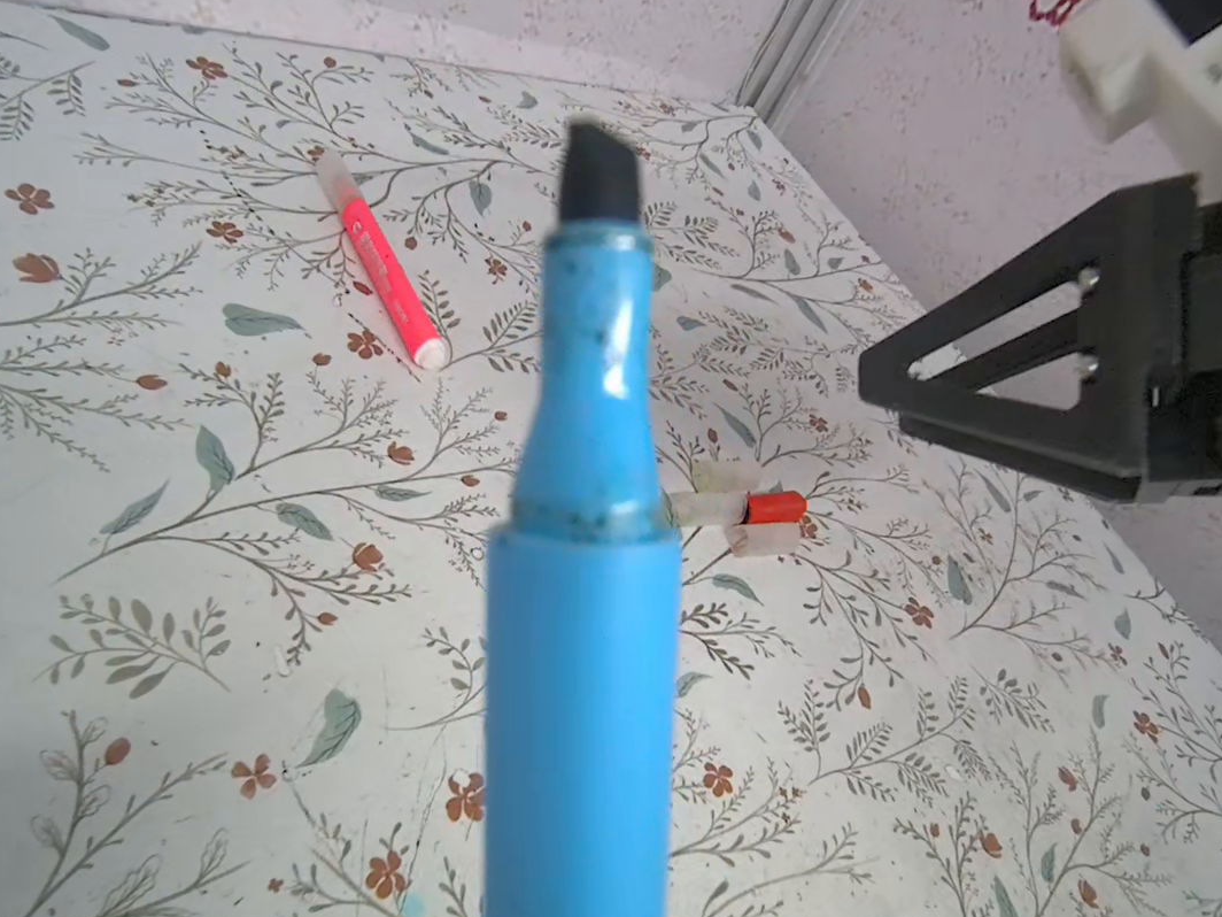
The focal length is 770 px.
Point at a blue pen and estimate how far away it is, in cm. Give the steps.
Pixel: (586, 553)
Endpoints: (487, 690), (672, 693)
Span in pixels = √((672 − 487)² + (693 − 690)²) = 185 px
Physical span ≈ 1.4 cm
Distance from the camera = focal length × physical span ÷ span in pixels = 770 × 1.4 ÷ 185 = 5.8 cm
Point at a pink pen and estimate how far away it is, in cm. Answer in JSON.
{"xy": [425, 347], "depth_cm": 35.4}
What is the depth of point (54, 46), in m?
0.378
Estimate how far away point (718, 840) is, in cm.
29.4
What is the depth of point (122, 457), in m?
0.277
